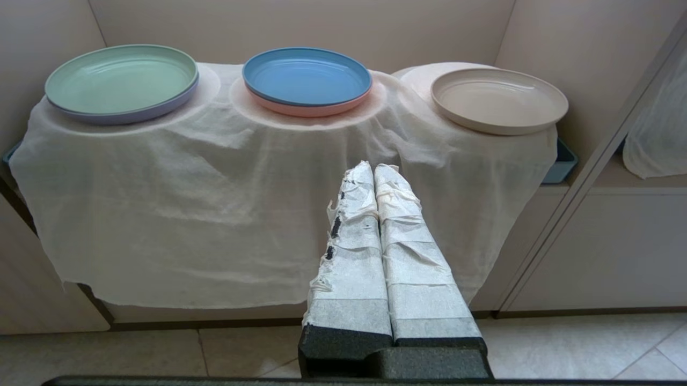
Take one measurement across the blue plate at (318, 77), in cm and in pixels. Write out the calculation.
Physical span ≈ 19.8 cm
Edges: (243, 77), (371, 77)
Span in the image = 371 - 243 = 128 px
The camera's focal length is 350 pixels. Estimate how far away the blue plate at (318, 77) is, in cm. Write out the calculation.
Depth = focal length · physical span / span in the image = 350 · 19.8 / 128 = 54.1 cm
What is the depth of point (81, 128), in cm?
44.3
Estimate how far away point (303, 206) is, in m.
0.488
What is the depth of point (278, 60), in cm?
58.3
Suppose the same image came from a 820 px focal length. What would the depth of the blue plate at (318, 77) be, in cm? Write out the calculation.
Depth = focal length · physical span / span in the image = 820 · 19.8 / 128 = 126.8 cm
